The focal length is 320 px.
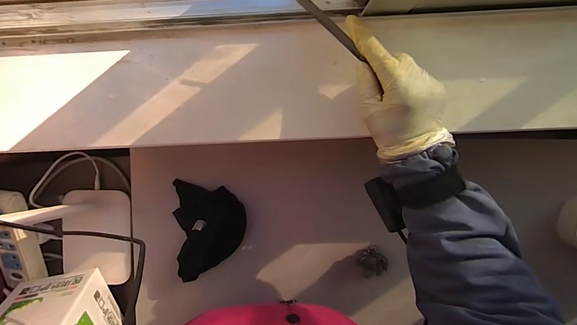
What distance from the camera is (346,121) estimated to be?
1.273 ft

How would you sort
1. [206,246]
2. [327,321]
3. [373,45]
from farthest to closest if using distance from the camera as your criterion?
[206,246] → [373,45] → [327,321]

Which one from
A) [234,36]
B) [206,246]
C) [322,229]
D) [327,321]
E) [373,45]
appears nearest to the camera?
[327,321]

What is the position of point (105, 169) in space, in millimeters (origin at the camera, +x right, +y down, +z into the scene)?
(-324, 12, 553)

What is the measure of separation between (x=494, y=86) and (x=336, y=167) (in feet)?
0.996

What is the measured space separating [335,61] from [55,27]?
34.7 centimetres

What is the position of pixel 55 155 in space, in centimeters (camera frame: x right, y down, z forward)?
(-36.8, -1.0, 49.0)

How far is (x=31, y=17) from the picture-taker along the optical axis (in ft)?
1.268

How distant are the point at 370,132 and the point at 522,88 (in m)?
0.194

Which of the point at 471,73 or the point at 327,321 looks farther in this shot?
the point at 471,73

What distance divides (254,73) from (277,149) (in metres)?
0.300

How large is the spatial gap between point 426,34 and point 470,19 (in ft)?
0.163

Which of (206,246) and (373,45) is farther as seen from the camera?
(206,246)

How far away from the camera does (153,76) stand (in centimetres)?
38.6

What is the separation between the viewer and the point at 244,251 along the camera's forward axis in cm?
53.9

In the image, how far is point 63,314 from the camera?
43.3cm

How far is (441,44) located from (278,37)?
0.190 metres

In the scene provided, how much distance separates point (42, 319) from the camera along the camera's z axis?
42.7cm

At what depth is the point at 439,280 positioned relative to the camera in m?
0.351

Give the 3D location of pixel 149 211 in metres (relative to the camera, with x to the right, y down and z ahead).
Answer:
(-0.233, 0.081, 0.526)

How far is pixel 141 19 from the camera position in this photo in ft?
1.290

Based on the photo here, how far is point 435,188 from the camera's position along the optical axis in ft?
1.166
